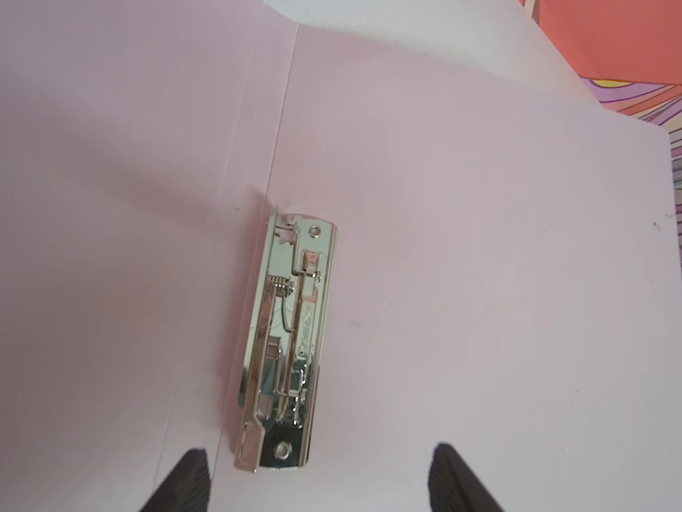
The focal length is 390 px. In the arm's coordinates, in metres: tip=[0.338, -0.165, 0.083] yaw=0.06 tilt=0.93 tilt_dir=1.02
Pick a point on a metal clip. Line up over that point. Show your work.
Metal clip: pixel (293, 282)
Where the gripper would land: (199, 435)
Gap right in the image: about 0.038 m
Gap up in the image: about 0.058 m
Image right, in the arm's axes = (cos(yaw), sin(yaw)) = (cos(0.06), sin(0.06)) = (0.998, 0.060)
Image up, in the arm's axes = (-sin(yaw), cos(yaw)) = (-0.060, 0.998)
Move = gap right * image right + gap up * image up = 0.038 * (0.998, 0.060) + 0.058 * (-0.060, 0.998) = (0.034, 0.060) m
New position = tip + move = (0.338, -0.165) + (0.034, 0.060) = (0.372, -0.105) m
Distance to move = sqrt(0.034^2 + 0.060^2) = 0.069 m
Lined up before the move (within 0.02 m)? 0.069 >= 0.02, so no
